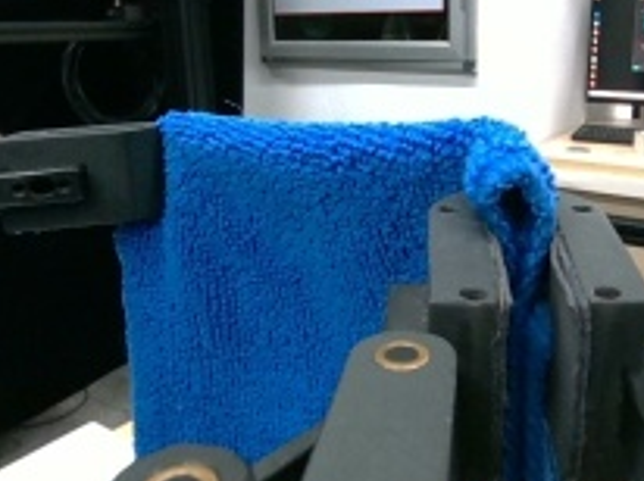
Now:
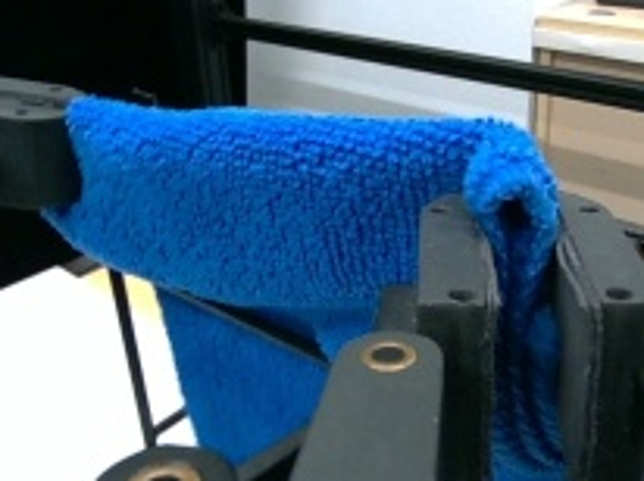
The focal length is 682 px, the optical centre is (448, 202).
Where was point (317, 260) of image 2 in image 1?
moved
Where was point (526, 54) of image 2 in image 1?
hidden
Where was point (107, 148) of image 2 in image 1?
moved
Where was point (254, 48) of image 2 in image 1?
hidden
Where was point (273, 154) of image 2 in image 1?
moved
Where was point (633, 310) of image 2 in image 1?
on the gripper
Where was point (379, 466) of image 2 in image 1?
on the gripper
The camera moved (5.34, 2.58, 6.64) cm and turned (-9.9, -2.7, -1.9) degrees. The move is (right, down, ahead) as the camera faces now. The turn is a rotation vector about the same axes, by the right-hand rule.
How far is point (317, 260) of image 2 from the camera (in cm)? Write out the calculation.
In image 1: it moved, so can't triangulate
Depth by eye ≈ 14.3 cm
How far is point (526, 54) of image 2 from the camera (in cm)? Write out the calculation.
In image 1: hidden, so can't triangulate
Depth by eye ≈ 143.2 cm
